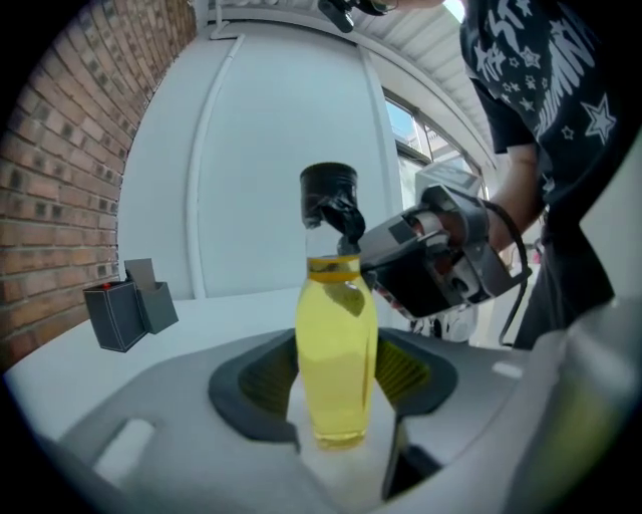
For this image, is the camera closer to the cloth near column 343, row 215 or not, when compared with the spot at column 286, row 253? Yes.
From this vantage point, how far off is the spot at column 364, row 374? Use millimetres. 94 mm.
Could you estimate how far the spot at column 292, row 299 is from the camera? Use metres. 0.473 m.
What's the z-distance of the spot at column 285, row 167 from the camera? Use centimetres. 54.3 cm.
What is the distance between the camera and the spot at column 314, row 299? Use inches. 3.7 in.
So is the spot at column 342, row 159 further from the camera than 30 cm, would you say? Yes.
